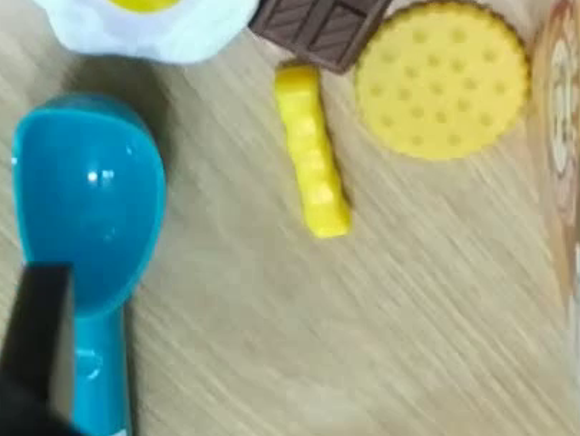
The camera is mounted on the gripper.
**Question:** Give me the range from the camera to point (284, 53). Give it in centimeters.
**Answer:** 30 cm

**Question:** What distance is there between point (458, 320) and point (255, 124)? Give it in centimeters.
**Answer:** 9 cm

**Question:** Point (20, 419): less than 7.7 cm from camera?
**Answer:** no

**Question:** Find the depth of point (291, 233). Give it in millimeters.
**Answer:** 333 mm

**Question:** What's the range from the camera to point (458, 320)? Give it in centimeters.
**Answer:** 34 cm

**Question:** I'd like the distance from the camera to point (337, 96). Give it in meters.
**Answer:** 0.31 m

